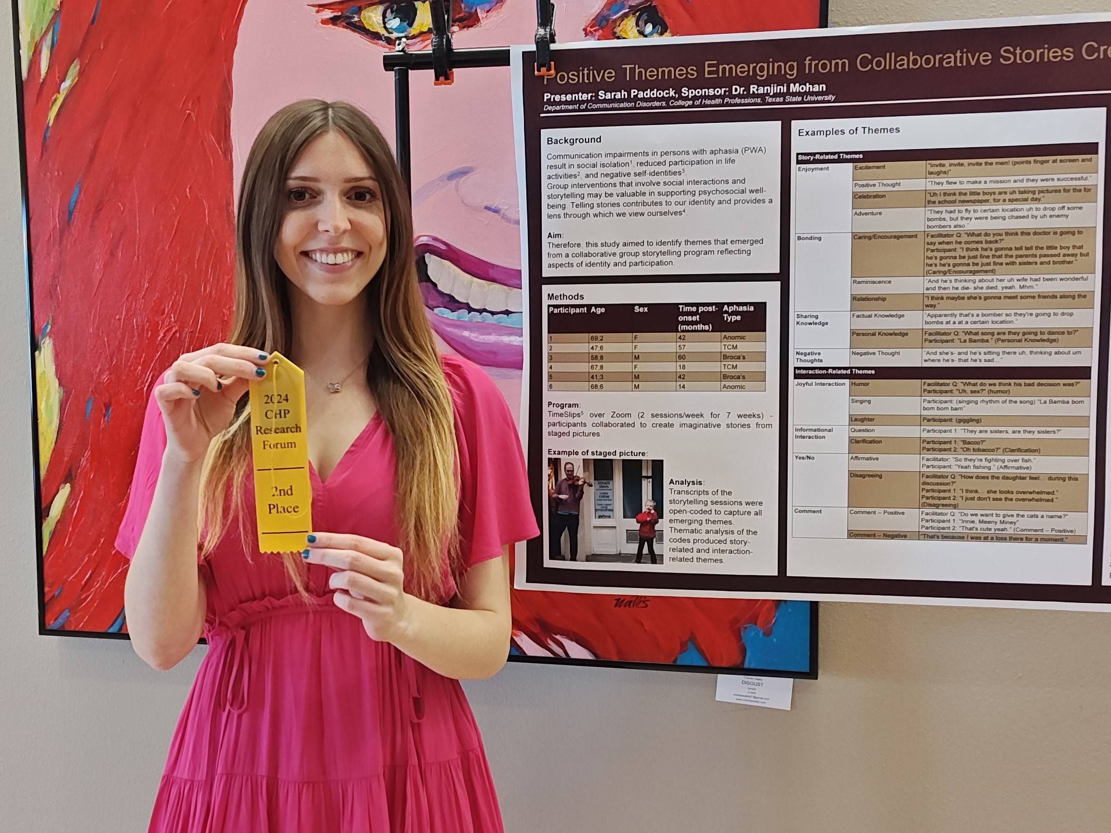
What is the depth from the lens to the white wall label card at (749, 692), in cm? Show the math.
Opposite edges: (716, 687), (791, 694)
Physical span across the line of sight ~ 10.9 cm
Span in pixels = sqrt((791 - 716)**2 + (694 - 687)**2) = 75 px
Focal length ~ 850 px
Distance = focal length * physical span / span in pixels = 850 * 10.9 / 75 = 123.5 cm
